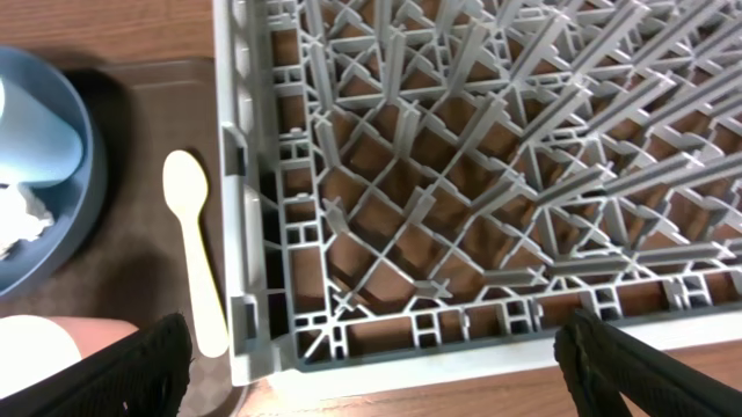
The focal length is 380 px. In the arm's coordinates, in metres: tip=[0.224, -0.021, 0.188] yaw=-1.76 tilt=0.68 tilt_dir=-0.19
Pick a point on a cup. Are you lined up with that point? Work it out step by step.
Cup: pixel (39, 140)
Going straight down, the gripper lands at: (369, 317)
Gap right in the image ≈ -0.229 m
Gap up in the image ≈ 0.118 m
Image right, in the arm's axes = (cos(yaw), sin(yaw)) = (cos(-1.76), sin(-1.76)) = (-0.188, -0.982)
Image up, in the arm's axes = (-sin(yaw), cos(yaw)) = (0.982, -0.188)
Move = gap right × image right + gap up × image up = -0.229 × (-0.188, -0.982) + 0.118 × (0.982, -0.188) = (0.159, 0.203) m
Goal = tip + move = (0.224, -0.021) + (0.159, 0.203) = (0.383, 0.182) m
Length of the move = √(0.159² + 0.203²) = 0.258 m
Lined up (within 0.02 m)? 0.258 ≥ 0.02, so no
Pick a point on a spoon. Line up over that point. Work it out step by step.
Spoon: pixel (183, 177)
Going straight down, the gripper lands at: (369, 317)
Gap right in the image ≈ -0.147 m
Gap up in the image ≈ 0.105 m
Image right, in the arm's axes = (cos(yaw), sin(yaw)) = (cos(-1.76), sin(-1.76)) = (-0.188, -0.982)
Image up, in the arm's axes = (-sin(yaw), cos(yaw)) = (0.982, -0.188)
Move = gap right × image right + gap up × image up = -0.147 × (-0.188, -0.982) + 0.105 × (0.982, -0.188) = (0.131, 0.125) m
Goal = tip + move = (0.224, -0.021) + (0.131, 0.125) = (0.355, 0.104) m
Length of the move = √(0.131² + 0.125²) = 0.181 m
Lined up before moving (within 0.02 m)? 0.181 ≥ 0.02, so no
